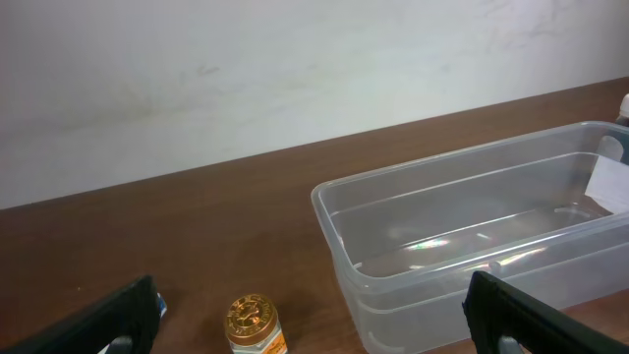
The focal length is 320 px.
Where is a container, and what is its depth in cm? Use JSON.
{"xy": [507, 206], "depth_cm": 35.7}
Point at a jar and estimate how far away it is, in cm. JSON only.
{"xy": [254, 334], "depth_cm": 22.7}
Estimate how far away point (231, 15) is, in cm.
51.7
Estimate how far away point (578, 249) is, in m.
0.22
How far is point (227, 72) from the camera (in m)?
0.55
